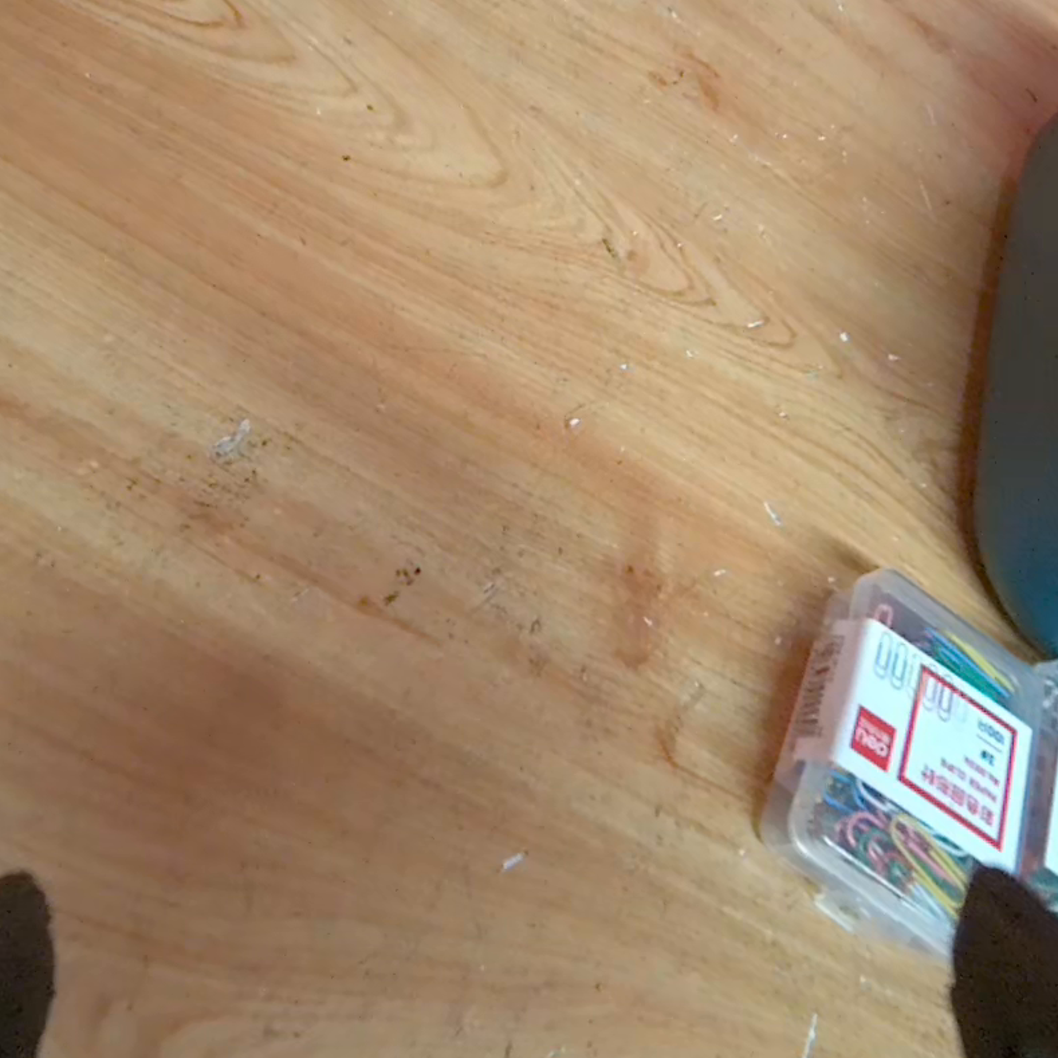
(1) Would you mind estimating how wide the box seen at (x=901, y=789) is?
Solution: I'd estimate 5.4 cm.
(2) How far away from the viewer does the box seen at (x=901, y=789) sit?
Solution: Somewhere near 19.7 cm.
